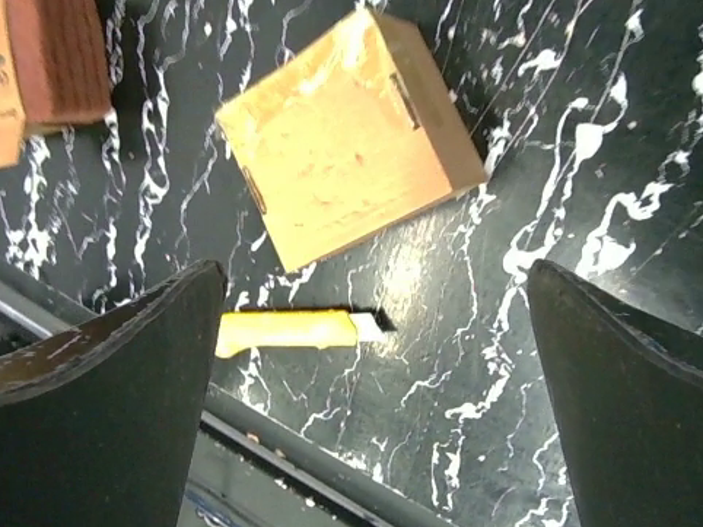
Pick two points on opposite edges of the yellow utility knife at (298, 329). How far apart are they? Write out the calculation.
Real span ≈ 2.5 cm
Endpoints: (297, 310), (300, 347)
Span in the image = √((300 - 297)² + (347 - 310)²) = 37 px
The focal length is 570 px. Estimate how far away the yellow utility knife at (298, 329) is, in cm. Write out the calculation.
Distance from the camera = focal length × real span / span in the image = 570 × 2.5 / 37 = 38.5 cm
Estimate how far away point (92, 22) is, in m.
0.440
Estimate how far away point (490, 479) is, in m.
0.347
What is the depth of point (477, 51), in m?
0.321
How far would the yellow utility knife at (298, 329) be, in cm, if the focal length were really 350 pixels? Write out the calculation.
Distance from the camera = focal length × real span / span in the image = 350 × 2.5 / 37 = 23.6 cm
